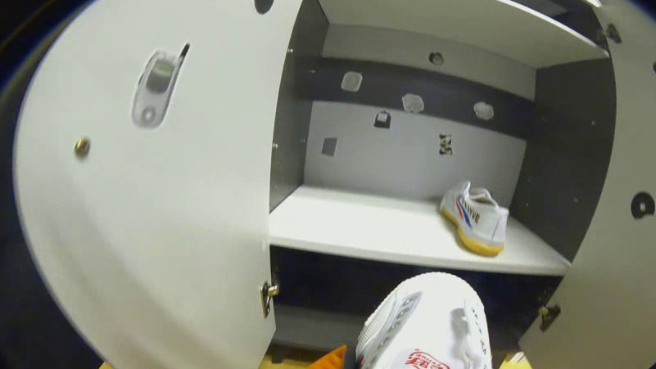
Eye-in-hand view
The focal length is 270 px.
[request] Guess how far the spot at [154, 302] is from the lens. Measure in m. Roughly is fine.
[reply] 0.12
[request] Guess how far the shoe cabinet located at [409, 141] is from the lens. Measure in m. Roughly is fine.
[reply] 0.53
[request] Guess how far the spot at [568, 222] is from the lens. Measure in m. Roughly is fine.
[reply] 0.30
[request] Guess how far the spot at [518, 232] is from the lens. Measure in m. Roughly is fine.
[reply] 0.40
